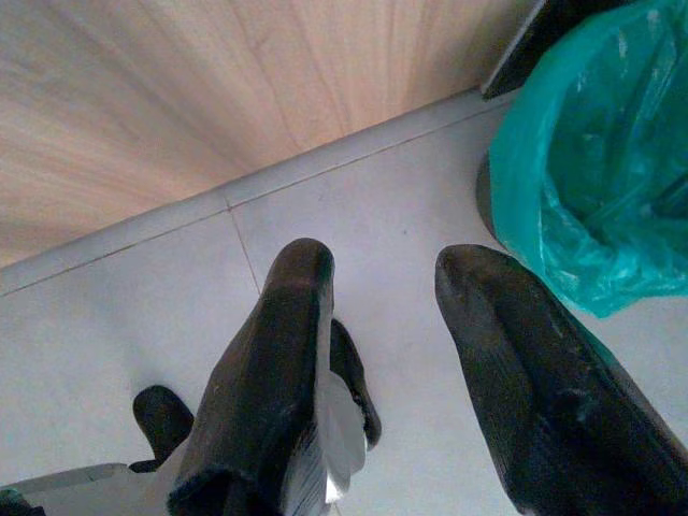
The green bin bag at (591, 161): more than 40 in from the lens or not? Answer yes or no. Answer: No.
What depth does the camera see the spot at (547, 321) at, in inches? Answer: About 2.5 in.
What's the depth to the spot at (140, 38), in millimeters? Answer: The spot at (140, 38) sits about 264 mm away.
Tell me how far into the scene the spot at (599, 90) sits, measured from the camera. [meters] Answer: About 0.420 m.
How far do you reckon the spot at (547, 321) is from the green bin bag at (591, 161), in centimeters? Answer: That's roughly 47.2 cm.
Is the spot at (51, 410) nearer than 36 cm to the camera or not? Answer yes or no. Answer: No.
